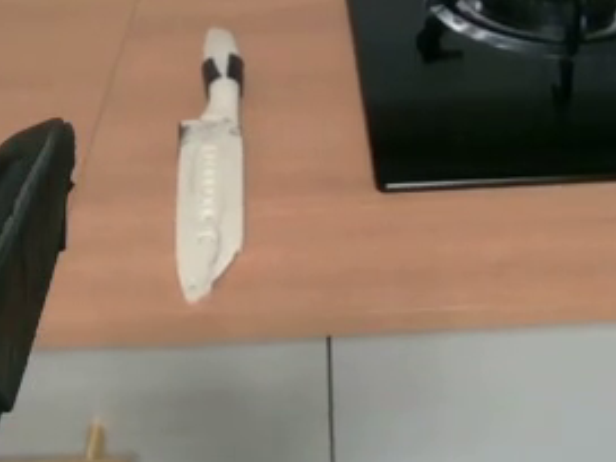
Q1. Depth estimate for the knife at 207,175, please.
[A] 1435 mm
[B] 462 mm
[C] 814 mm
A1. [B] 462 mm

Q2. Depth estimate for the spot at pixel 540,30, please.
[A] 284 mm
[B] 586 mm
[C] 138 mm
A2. [B] 586 mm

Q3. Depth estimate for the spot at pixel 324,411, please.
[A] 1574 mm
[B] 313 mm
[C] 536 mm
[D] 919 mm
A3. [C] 536 mm

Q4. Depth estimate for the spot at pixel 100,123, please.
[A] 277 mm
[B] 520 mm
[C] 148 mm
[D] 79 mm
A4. [B] 520 mm

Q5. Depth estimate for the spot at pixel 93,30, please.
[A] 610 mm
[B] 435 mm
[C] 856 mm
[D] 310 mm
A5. [A] 610 mm

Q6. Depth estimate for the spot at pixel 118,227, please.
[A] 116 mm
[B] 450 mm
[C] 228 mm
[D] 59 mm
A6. [B] 450 mm

